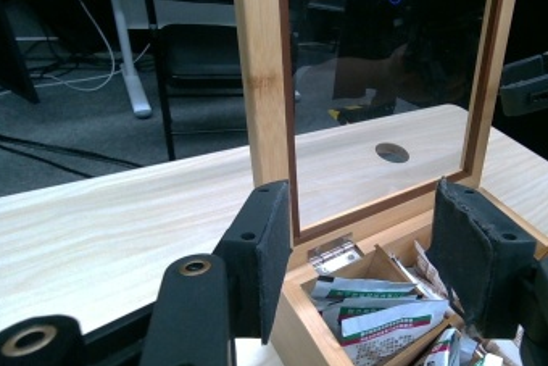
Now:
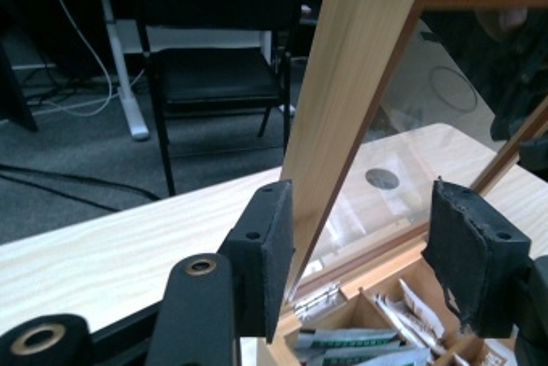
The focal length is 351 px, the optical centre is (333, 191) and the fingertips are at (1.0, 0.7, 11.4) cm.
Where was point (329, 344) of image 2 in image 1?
[347, 293]
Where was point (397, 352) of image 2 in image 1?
[415, 302]
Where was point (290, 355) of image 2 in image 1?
[308, 302]
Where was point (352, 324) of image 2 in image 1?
[369, 275]
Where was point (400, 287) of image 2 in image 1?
[415, 248]
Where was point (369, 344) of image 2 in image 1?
[386, 296]
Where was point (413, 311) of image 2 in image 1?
[426, 275]
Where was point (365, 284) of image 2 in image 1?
[380, 241]
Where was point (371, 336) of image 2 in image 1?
[388, 288]
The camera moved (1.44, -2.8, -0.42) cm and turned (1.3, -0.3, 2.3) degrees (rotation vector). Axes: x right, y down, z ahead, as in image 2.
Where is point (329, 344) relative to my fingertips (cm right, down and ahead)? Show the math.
Same point in image 1: (347, 293)
Lens distortion: small
Without the rotation = (347, 293) rotated by (-1.3, 0.3, -2.3) degrees = (353, 301)
Parallax in y = 301 − 344 = -43 px
Pixels from centre = 301 − 191 = 110 px
Depth = (focal length × move down − pixels from centre × move ahead) ÷ parallax = (351 × (-2.8) − 110 × (-0.42)) ÷ (-43) = (-982.8 − (-46.2)) ÷ (-43) = -936.6 ÷ (-43) = 21.8 cm
Right of the camera = (x − centre x) × depth ÷ focal length = (329 − 333) × 21.8 ÷ 351 = -0.2 cm
Down from the camera = (y − centre y) × depth ÷ focal length = (344 − 191) × 21.8 ÷ 351 = 9.5 cm
Offset = (right, down, depth) − fingertips = (-0.2, 9.5, 21.8) − (1.0, 0.7, 11.4) = (-1.2, 8.8, 10.4) cm
If I closed now, would that point be between the fingertips? no
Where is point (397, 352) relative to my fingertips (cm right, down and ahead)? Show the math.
Same point in image 1: (415, 302)
Lens distortion: small
Without the rotation = (415, 302) rotated by (-1.3, 0.3, -2.3) degrees = (422, 308)
Parallax in y = 308 − 352 = -44 px
Pixels from centre = 308 − 191 = 117 px
Depth = (focal length × move down − pixels from centre × move ahead) ÷ parallax = (351 × (-2.8) − 117 × (-0.42)) ÷ (-44) = (-982.8 − (-49.14)) ÷ (-44) = -933.66 ÷ (-44) = 21.2 cm
Right of the camera = (x − centre x) × depth ÷ focal length = (397 − 333) × 21.2 ÷ 351 = 3.9 cm
Down from the camera = (y − centre y) × depth ÷ focal length = (352 − 191) × 21.2 ÷ 351 = 9.7 cm
Offset = (right, down, depth) − fingertips = (3.9, 9.7, 21.2) − (1.0, 0.7, 11.4) = (2.9, 9.0, 9.8) cm
If I closed now, would that point be between the fingertips? no
